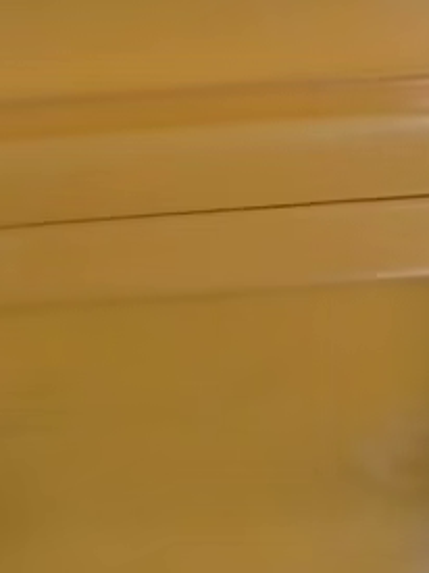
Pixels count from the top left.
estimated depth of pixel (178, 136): 14.5 centimetres
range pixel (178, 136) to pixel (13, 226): 3.3 centimetres
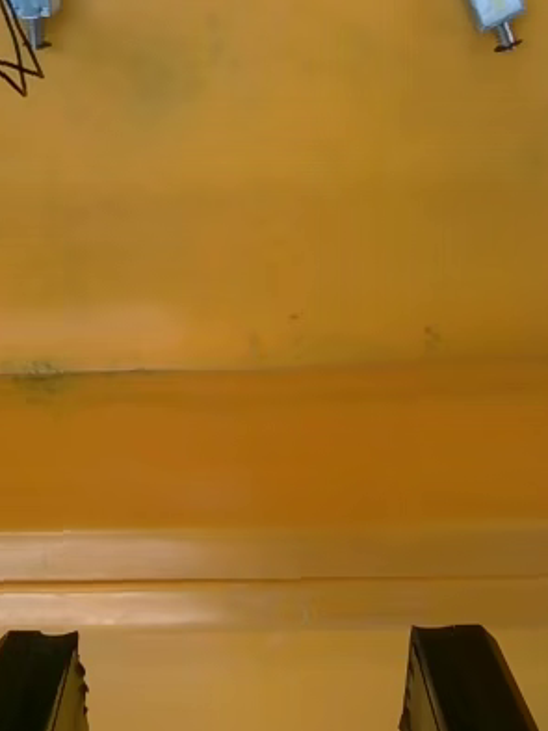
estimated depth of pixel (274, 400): 20.4 centimetres
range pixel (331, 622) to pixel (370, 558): 2.0 centimetres
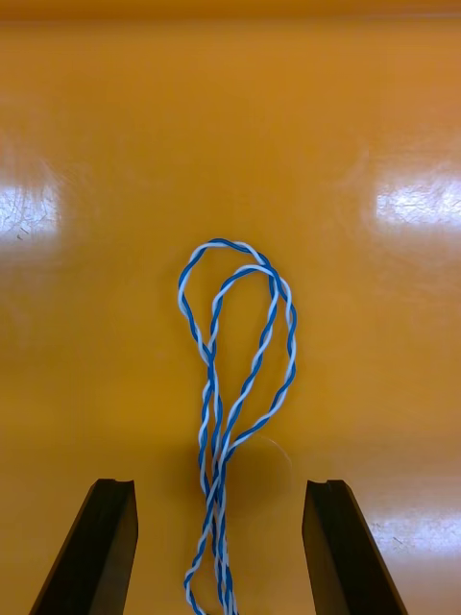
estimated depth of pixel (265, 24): 10.0 centimetres
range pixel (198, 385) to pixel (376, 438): 6.0 centimetres
